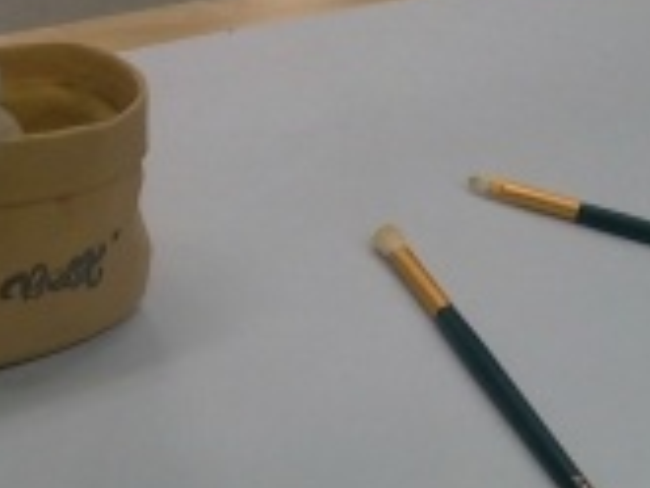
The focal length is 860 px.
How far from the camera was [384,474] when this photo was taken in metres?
0.240

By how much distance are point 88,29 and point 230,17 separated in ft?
0.310

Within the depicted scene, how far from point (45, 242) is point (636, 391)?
185 millimetres

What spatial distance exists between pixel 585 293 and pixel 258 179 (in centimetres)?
13.3

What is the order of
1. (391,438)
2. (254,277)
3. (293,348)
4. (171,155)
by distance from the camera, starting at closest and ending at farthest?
(391,438) < (293,348) < (254,277) < (171,155)

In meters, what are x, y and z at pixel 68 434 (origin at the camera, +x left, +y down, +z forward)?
(0.072, 0.054, 0.234)

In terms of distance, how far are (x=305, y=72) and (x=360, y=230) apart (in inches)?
5.65

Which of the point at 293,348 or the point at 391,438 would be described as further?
the point at 293,348

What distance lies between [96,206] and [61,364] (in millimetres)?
54

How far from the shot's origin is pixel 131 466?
229 mm

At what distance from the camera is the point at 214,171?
0.361m

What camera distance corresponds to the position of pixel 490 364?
27.3 cm

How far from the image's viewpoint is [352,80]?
449 millimetres

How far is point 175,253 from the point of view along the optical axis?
12.17 inches

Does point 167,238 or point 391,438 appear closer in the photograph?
point 391,438

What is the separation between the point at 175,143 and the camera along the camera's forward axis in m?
0.376

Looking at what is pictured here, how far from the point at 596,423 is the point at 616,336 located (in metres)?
0.044

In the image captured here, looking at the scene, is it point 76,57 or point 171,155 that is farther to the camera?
point 171,155

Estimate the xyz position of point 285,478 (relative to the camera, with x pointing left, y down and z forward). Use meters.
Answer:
(0.011, 0.063, 0.234)

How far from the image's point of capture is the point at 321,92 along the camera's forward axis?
1.423ft

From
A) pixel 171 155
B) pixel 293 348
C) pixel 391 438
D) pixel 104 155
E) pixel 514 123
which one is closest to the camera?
pixel 104 155

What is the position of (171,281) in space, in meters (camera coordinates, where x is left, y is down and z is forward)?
(0.054, 0.013, 0.296)

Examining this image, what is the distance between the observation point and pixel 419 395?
0.267m
